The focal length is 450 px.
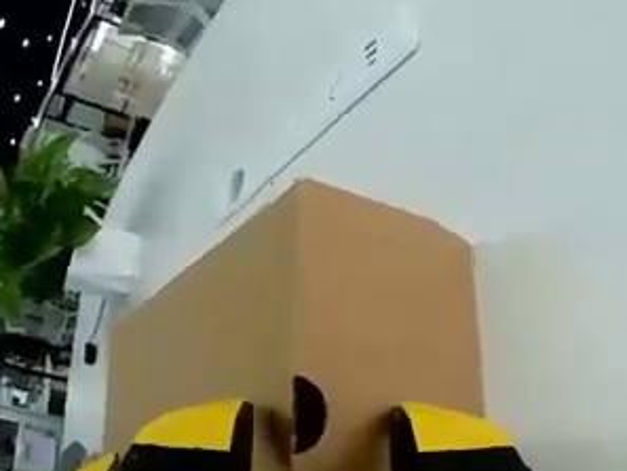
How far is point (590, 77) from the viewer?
0.158 metres

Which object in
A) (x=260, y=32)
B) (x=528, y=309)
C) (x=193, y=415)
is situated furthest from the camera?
(x=260, y=32)

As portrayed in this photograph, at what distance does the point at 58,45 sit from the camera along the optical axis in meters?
4.725

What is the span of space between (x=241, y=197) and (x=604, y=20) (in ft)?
1.162

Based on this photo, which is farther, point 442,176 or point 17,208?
point 17,208

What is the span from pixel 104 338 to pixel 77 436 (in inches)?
14.62

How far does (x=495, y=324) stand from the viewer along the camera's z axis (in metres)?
0.174

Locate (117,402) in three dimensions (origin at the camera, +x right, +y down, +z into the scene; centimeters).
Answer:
(-12.6, 11.0, 25.4)

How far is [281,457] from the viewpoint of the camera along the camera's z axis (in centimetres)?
10.6

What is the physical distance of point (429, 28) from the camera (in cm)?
26.0

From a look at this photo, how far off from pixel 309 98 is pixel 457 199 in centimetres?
20.6

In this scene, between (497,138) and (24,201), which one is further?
(24,201)

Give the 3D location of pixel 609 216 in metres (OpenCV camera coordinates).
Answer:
(0.112, -0.005, 0.142)

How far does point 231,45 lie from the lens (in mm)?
666

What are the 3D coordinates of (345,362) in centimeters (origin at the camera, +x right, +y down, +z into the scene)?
(0.9, 3.6, 12.2)

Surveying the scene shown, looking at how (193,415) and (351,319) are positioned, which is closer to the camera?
(193,415)

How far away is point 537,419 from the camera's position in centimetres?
14.5

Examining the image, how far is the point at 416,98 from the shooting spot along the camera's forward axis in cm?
25.5

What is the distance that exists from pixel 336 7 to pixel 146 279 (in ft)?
1.683

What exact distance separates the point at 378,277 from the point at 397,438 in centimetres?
5.3

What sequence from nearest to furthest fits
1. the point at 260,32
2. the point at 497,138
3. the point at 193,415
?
the point at 193,415 → the point at 497,138 → the point at 260,32

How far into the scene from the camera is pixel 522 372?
0.515 ft

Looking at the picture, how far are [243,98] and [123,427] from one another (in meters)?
0.407
